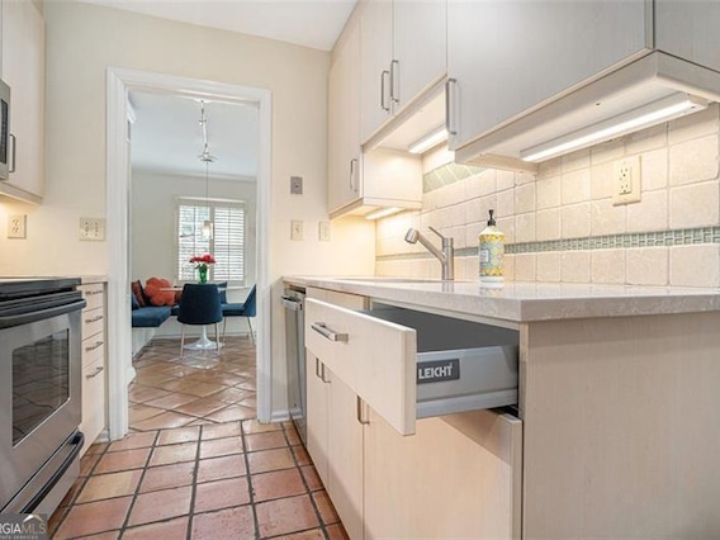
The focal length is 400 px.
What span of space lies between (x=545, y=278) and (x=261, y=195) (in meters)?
1.78

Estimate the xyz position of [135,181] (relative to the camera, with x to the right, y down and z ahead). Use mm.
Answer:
(-3107, -1222, 5701)

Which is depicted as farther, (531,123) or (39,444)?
(39,444)

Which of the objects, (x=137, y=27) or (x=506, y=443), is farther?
(x=137, y=27)

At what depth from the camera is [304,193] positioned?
258 centimetres

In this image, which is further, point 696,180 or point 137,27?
point 137,27

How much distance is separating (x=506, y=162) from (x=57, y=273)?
2273 millimetres

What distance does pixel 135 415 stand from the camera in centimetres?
260

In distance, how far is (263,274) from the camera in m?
2.50

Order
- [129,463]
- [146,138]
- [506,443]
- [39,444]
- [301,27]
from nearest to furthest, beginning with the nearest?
[506,443] → [39,444] → [129,463] → [301,27] → [146,138]

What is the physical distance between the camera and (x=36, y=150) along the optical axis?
6.77ft

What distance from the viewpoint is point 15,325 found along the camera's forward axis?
125cm

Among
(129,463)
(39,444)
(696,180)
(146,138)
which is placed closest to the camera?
(696,180)

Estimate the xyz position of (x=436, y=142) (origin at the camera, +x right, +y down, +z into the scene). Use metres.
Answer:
(0.36, -0.59, 1.86)

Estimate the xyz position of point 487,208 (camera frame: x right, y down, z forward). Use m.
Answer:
(0.51, -0.25, 1.60)

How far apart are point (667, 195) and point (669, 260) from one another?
0.53ft

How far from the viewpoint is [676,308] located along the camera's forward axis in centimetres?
64

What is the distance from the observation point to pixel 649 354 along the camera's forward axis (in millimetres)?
646

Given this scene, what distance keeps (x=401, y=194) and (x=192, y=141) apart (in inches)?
127

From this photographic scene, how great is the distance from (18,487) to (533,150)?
1.86 metres

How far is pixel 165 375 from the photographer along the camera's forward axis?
143 inches

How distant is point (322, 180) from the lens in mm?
2627

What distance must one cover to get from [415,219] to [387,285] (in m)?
1.22
